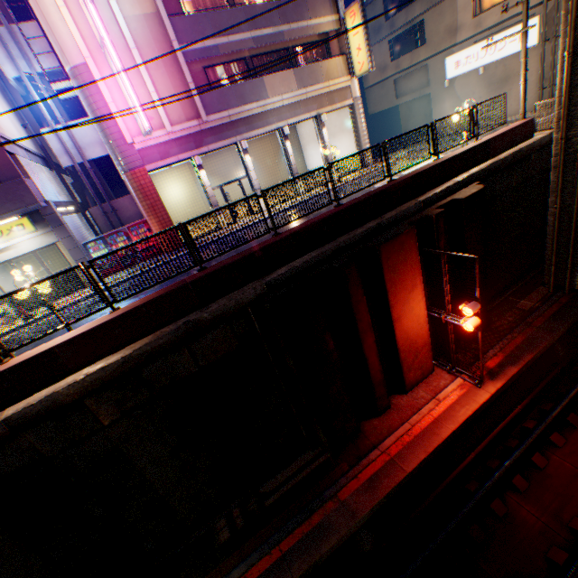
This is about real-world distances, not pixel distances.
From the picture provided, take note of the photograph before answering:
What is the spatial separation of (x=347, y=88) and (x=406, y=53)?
40.0ft

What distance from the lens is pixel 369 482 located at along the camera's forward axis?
27.8 feet

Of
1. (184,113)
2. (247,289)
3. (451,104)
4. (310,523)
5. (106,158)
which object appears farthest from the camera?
(451,104)

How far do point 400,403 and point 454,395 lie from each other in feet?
6.00

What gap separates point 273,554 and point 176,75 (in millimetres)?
19792

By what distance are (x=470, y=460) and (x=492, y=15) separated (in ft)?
87.9

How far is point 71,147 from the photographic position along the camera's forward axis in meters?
17.2

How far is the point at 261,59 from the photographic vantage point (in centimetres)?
1753

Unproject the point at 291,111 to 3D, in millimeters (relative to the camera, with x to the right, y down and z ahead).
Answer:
(138, -10861, 17688)

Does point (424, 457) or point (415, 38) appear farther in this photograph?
point (415, 38)

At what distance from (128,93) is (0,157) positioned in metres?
5.82

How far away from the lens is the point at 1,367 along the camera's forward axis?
5992mm

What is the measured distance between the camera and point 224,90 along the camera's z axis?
15.5 metres

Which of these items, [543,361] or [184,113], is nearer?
[543,361]

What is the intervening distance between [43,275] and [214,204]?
34.6ft

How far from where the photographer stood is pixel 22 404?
5.96m

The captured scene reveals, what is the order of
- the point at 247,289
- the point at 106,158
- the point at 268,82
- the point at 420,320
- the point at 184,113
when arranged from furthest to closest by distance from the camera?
the point at 106,158, the point at 268,82, the point at 184,113, the point at 420,320, the point at 247,289

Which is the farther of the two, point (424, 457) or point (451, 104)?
point (451, 104)

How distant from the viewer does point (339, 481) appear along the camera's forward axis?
8758mm

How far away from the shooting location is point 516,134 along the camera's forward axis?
1155cm

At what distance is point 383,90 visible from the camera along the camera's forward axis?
28.4m

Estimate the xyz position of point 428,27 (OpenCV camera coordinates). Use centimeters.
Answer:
(1094, -2050, 2266)

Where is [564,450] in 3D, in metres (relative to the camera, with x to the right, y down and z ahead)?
(8.30, 4.87, 8.73)
